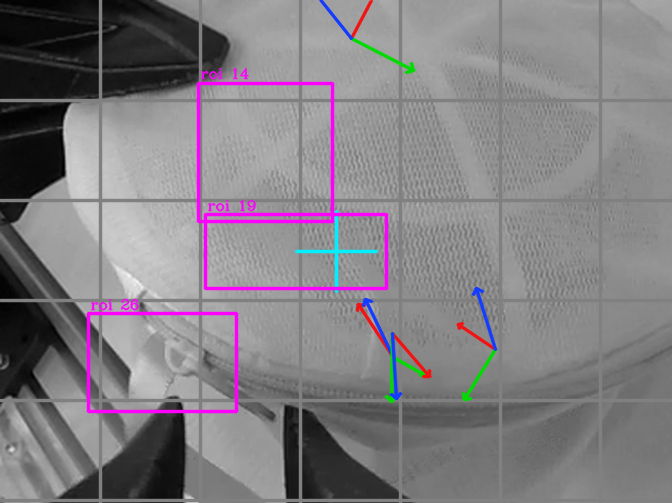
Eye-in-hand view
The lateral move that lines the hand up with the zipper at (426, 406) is 4 centimeters to the right.
